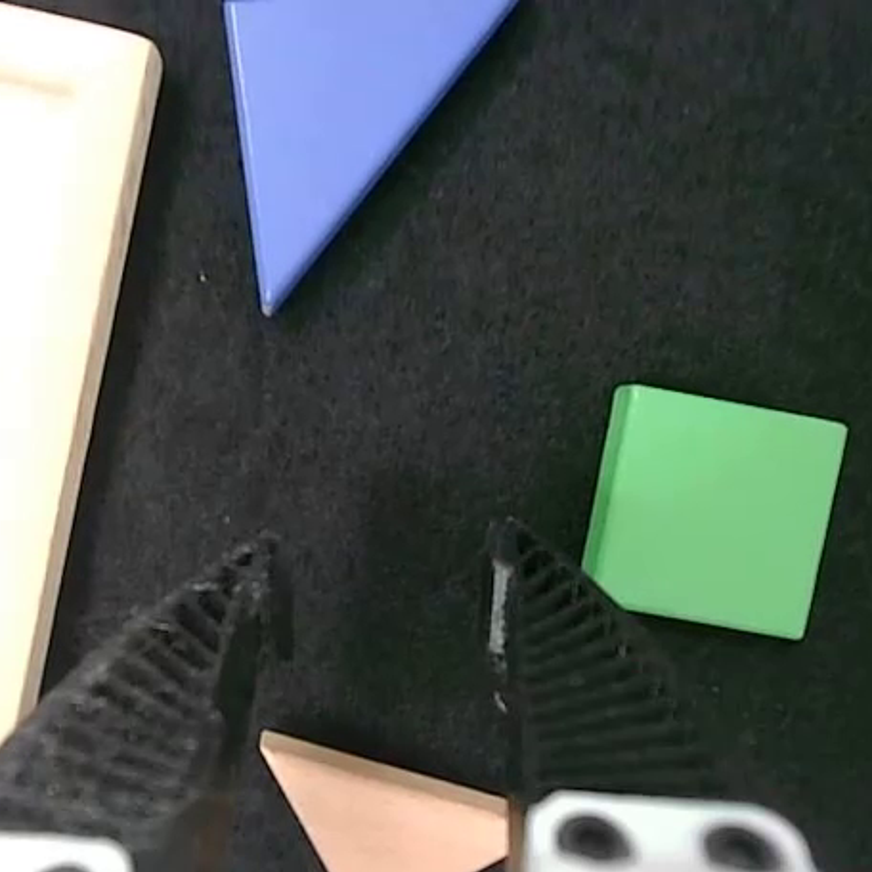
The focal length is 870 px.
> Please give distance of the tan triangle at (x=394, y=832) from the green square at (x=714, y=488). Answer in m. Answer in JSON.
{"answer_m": 0.076}
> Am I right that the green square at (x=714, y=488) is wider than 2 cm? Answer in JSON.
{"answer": true}
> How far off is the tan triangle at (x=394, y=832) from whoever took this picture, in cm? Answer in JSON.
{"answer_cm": 14.2}
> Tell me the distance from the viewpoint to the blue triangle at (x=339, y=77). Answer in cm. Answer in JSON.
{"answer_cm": 13.4}
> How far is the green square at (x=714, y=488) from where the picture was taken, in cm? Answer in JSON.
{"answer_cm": 13.8}
